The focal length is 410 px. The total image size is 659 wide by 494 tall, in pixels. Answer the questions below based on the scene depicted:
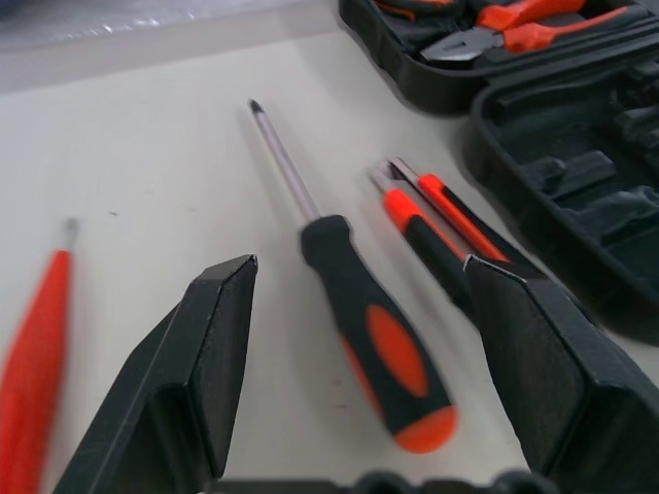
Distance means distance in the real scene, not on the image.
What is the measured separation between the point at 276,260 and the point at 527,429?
0.119 metres

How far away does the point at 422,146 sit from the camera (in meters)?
0.215

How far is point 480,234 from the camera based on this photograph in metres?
0.168

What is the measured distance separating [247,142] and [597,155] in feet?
0.575

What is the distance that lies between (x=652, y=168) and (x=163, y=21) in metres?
0.314

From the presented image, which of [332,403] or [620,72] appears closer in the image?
[332,403]

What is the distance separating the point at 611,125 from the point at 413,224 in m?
0.133

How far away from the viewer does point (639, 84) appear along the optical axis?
0.715ft

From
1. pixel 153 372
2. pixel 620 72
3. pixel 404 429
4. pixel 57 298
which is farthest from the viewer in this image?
pixel 620 72

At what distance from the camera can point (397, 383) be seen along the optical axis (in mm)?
126

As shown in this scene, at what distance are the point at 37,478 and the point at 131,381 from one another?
0.102m

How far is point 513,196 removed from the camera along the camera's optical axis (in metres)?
0.177

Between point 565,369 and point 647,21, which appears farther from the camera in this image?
point 647,21

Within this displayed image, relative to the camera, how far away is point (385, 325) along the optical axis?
137 millimetres

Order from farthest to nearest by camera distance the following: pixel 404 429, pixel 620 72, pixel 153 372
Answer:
pixel 620 72 → pixel 404 429 → pixel 153 372

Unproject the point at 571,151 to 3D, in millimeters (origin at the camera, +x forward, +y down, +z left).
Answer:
(203, -50, -123)

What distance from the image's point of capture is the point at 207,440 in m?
0.065

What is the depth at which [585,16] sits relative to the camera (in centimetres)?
25.7

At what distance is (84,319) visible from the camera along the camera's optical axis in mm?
155

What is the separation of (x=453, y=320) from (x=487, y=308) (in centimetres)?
7.3

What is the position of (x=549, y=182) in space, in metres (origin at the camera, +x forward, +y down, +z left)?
(0.183, -0.031, -0.101)

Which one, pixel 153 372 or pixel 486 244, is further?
pixel 486 244

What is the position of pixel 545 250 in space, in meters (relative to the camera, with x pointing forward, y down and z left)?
(0.173, 0.000, -0.093)
